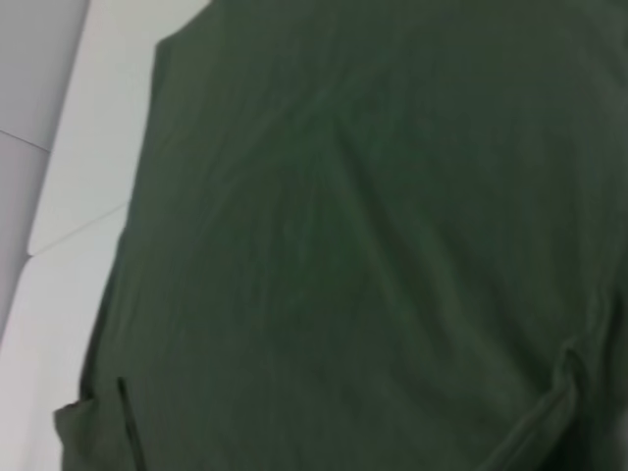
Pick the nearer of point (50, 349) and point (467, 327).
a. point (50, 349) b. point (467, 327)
b.
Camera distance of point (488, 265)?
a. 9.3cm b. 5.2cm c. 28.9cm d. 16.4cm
c.
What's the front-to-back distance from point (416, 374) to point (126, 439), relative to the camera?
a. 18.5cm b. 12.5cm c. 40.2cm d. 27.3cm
a.
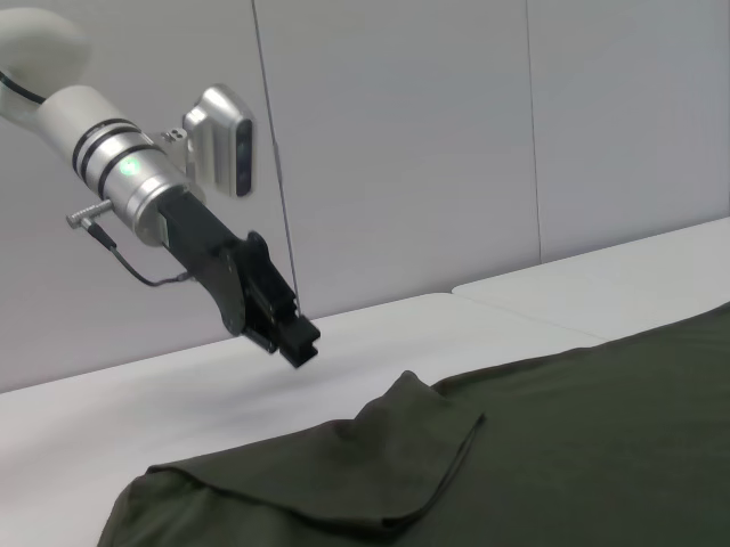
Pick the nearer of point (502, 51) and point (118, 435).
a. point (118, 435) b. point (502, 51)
a.
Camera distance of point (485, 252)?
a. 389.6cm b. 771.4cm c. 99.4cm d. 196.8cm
c.
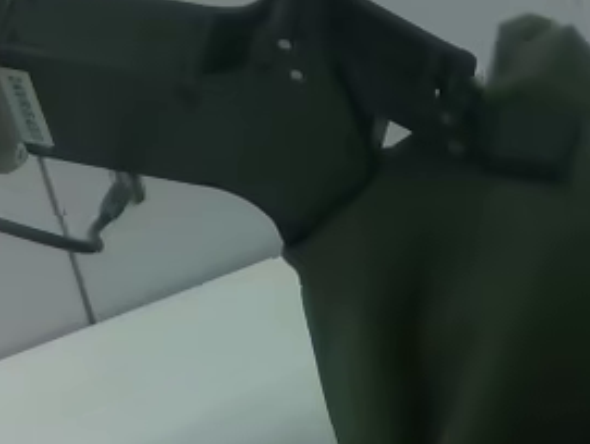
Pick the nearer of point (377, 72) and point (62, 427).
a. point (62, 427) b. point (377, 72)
b.
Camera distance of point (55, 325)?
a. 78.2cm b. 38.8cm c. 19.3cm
a.
